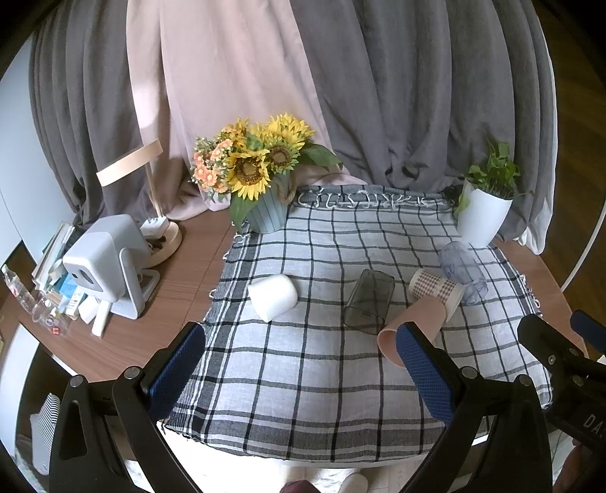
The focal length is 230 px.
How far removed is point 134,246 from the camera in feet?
1.264

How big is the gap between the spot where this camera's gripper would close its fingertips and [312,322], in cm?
26.3

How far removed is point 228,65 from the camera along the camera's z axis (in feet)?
1.311

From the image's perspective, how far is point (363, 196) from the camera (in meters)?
0.627

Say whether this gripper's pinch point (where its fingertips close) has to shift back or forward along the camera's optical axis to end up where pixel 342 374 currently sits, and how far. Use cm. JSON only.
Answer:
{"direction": "forward", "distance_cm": 17.8}

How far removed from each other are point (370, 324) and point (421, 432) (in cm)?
20.2

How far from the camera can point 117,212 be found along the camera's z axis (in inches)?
25.29

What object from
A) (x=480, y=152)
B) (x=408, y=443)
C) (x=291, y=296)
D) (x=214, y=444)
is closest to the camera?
(x=408, y=443)

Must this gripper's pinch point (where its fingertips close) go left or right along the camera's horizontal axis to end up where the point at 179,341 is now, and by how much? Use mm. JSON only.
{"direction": "left", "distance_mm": 52}

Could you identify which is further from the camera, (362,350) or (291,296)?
(291,296)

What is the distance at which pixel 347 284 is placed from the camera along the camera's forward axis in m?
0.436

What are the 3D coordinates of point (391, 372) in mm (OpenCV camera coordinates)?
(136, 172, 300)

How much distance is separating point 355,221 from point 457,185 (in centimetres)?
37.2

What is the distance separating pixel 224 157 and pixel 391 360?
0.439 m

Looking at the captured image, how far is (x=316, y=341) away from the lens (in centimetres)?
35.5

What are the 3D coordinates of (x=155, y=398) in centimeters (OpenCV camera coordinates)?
(-5.0, 4.9, 5.8)

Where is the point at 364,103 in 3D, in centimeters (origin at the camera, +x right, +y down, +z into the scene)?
(15.1, -35.9, 44.2)

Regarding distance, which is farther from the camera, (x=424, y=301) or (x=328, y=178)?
(x=328, y=178)

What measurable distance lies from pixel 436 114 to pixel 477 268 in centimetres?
36.0

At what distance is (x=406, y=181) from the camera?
0.601m

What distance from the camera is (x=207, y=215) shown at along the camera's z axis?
694 mm

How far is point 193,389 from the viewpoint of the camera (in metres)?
0.296

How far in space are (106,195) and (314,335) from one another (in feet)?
2.671

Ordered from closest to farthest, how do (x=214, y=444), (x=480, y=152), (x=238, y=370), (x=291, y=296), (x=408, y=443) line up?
(x=408, y=443)
(x=214, y=444)
(x=238, y=370)
(x=291, y=296)
(x=480, y=152)

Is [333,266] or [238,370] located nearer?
[238,370]

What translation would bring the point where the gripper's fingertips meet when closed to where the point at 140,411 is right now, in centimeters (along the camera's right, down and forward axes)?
(-4.8, 1.2, -8.4)

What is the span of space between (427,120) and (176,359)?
627 millimetres
